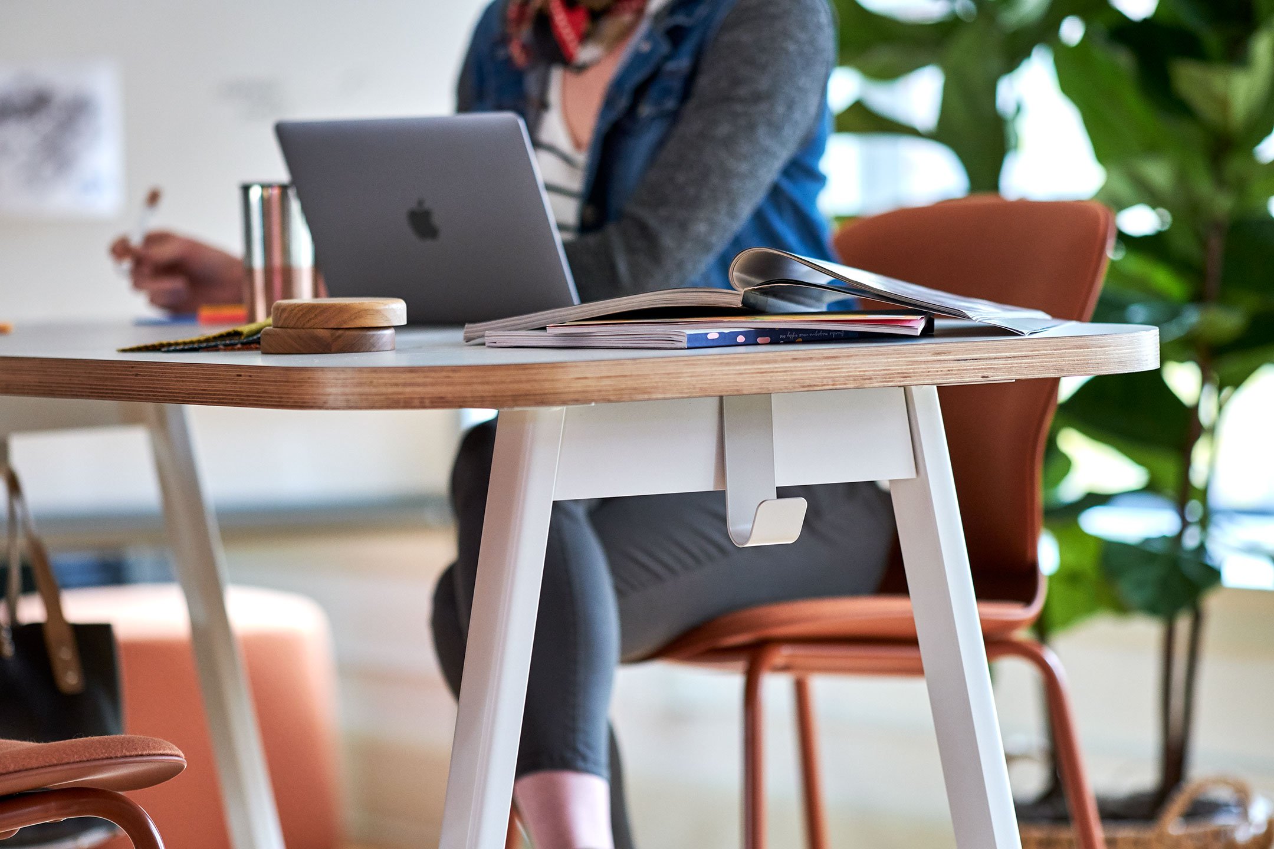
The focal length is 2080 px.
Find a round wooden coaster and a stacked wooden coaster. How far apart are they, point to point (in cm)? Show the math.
Round wooden coaster: at (327, 340), depth ≈ 138.8 cm
Stacked wooden coaster: at (332, 326), depth ≈ 139.2 cm
Difference in the image plane ≈ 1.0 cm
Depth difference = 139.2 - 138.8 = 0.4 cm
Distance = sqrt(difference in the image plane^2 + depth difference^2) = sqrt(1.0^2 + 0.4^2) = 1.1 cm
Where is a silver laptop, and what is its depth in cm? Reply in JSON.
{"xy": [431, 214], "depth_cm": 170.9}
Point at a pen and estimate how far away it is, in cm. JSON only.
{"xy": [141, 226], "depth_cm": 210.4}
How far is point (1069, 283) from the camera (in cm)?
197.2
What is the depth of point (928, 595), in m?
1.54
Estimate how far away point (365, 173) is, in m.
1.73
